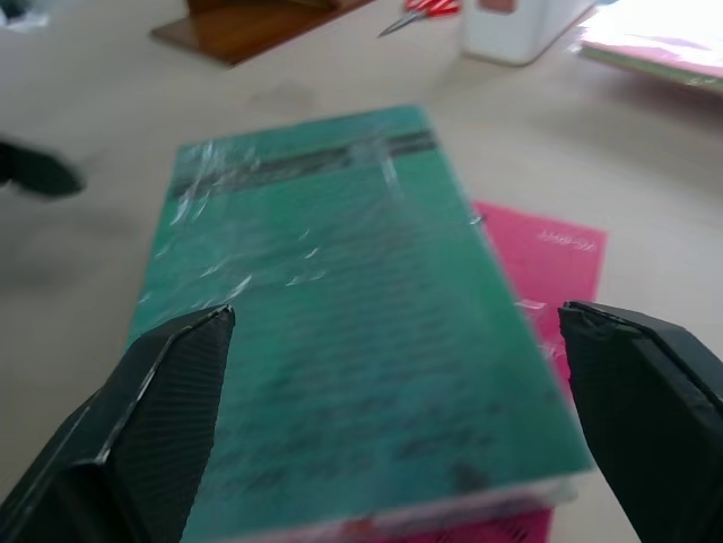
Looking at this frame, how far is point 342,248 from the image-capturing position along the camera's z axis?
168 mm

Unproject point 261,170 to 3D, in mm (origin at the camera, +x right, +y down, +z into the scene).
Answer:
(-44, -47, 209)

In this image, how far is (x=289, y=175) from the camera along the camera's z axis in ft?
0.667

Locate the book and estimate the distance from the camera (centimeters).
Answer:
[340, 293], 15.3 centimeters

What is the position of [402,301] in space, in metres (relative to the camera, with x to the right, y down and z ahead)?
(0.016, 0.010, 0.149)

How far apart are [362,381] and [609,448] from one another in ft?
0.221

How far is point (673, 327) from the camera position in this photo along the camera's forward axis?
0.242 ft

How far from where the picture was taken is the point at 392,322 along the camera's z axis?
0.143m

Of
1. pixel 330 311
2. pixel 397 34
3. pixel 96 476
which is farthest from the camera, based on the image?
pixel 397 34

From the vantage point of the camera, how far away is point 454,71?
380 millimetres

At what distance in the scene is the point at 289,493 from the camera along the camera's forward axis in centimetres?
11.3

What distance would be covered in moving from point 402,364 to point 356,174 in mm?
98

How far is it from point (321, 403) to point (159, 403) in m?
0.067

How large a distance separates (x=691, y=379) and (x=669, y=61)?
0.311m

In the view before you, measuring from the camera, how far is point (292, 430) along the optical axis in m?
0.123

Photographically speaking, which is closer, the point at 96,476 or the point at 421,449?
the point at 96,476

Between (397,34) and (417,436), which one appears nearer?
(417,436)

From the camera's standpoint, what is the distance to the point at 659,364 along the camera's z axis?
6.8 centimetres
